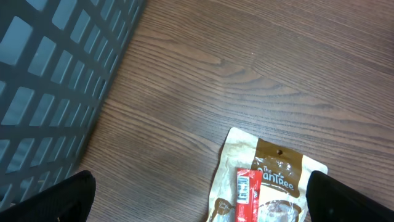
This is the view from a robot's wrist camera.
1. How far does the hand need to go straight ahead to be even with the tan snack pouch at pixel (271, 175)?
13.2 centimetres
2. what sideways move puts the gripper in line with the tan snack pouch at pixel (271, 175)?
right 9.9 centimetres
